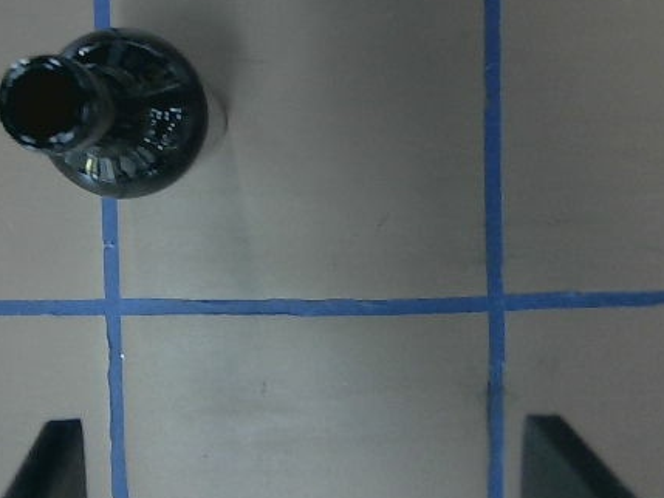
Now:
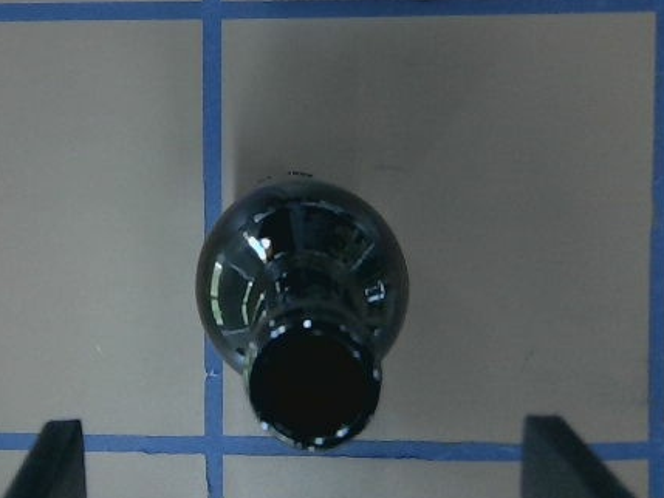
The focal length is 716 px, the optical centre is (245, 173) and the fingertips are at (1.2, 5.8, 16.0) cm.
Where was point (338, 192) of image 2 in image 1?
[165, 44]
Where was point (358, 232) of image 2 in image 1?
[167, 72]
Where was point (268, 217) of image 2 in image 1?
[94, 49]
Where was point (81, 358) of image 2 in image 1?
out of view
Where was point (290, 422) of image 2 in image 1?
[33, 127]
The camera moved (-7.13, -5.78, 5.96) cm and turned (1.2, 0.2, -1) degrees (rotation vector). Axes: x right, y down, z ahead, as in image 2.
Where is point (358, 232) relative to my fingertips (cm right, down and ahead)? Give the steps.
In image 1: (167, 72)
Lens distortion: small
Without the rotation = (167, 72) rotated by (-1.2, -0.2, 1) degrees = (166, 86)
Parallax in x = 166 − 358 = -192 px
Pixels from centre = 166 − 245 = -79 px
Depth = (focal length × move right − pixels from centre × move ahead) / parallax = (716 × (-7.13) − (-79) × 5.96) / (-192) = (-5105.08 − (-470.84)) / (-192) = -4634.24 / (-192) = 24.1 cm
Right of the camera = (x − centre x) × depth / focal length = (358 − 245) × 24.1 / 716 = 3.8 cm
Down from the camera = (y − centre y) × depth / focal length = (232 − 173) × 24.1 / 716 = 2.0 cm
From the fingertips = (right, down, depth) − fingertips = (3.8, 2.0, 24.1) − (1.2, 5.8, 16.0) = (2.6, -3.8, 8.1) cm
If I closed now, would that point be between the fingertips? no
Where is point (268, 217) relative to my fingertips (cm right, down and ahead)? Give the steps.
In image 1: (94, 49)
Lens distortion: small
Without the rotation = (94, 49) rotated by (-1.2, -0.2, 1) degrees = (94, 62)
Parallax in x = 94 − 268 = -174 px
Pixels from centre = 94 − 245 = -151 px
Depth = (focal length × move right − pixels from centre × move ahead) / parallax = (716 × (-7.13) − (-151) × 5.96) / (-174) = (-5105.08 − (-899.96)) / (-174) = -4205.12 / (-174) = 24.2 cm
Right of the camera = (x − centre x) × depth / focal length = (268 − 245) × 24.2 / 716 = 0.8 cm
Down from the camera = (y − centre y) × depth / focal length = (217 − 173) × 24.2 / 716 = 1.5 cm
From the fingertips = (right, down, depth) − fingertips = (0.8, 1.5, 24.2) − (1.2, 5.8, 16.0) = (-0.4, -4.3, 8.2) cm
If I closed now, would that point be between the fingertips? no
